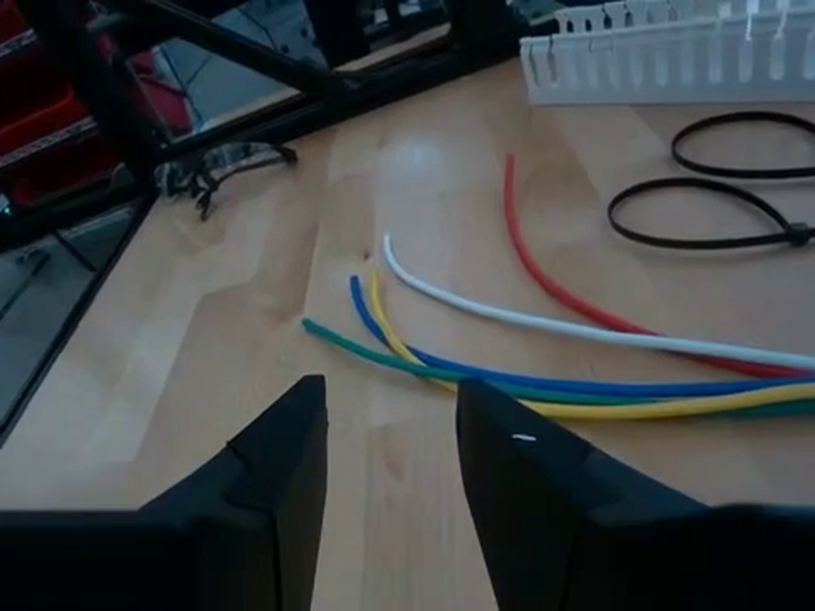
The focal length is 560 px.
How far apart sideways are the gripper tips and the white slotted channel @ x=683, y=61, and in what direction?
19cm to the right or so.
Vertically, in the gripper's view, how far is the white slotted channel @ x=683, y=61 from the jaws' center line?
Just 8cm up.
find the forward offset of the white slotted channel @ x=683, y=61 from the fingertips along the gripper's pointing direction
25cm forward.
